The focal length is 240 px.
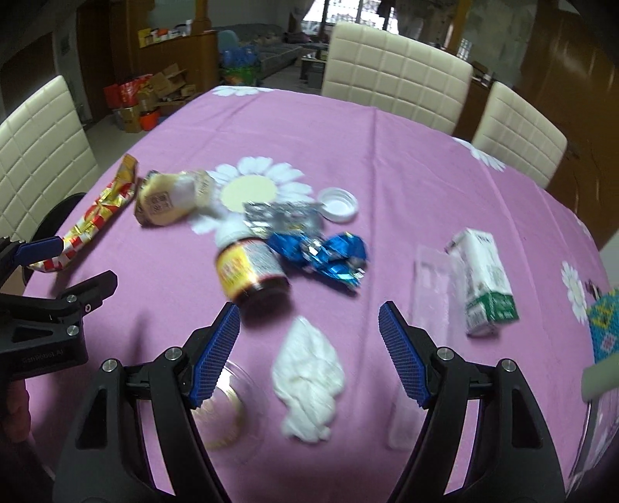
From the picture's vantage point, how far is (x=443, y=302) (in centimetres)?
19.5

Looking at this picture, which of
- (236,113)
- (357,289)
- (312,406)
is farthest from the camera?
(236,113)

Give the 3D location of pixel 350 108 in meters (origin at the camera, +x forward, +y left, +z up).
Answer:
(0.421, -0.085, 0.284)

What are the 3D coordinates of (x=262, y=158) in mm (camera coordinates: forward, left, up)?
(284, 59, 115)

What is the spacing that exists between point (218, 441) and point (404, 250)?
0.757 ft

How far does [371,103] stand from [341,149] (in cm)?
36.0

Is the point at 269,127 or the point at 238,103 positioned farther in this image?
the point at 238,103

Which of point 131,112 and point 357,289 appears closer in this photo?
point 357,289

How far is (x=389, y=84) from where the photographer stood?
49.4 cm

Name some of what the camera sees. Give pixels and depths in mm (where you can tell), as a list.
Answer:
- foil pack (282, 217): 223 mm
- crumpled white tissue (308, 383): 126 mm
- white lid (339, 203): 244 mm
- clear glass (224, 402)
- blue wrapper (321, 255): 179 mm

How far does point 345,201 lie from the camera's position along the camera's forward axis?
0.246 m

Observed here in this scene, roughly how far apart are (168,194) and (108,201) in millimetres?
103

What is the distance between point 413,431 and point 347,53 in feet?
2.322

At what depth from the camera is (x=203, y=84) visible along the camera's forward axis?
1632mm

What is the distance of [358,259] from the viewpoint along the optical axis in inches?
7.56

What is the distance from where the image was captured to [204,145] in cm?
29.4

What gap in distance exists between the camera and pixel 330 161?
295 mm

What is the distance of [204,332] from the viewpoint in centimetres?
8.7
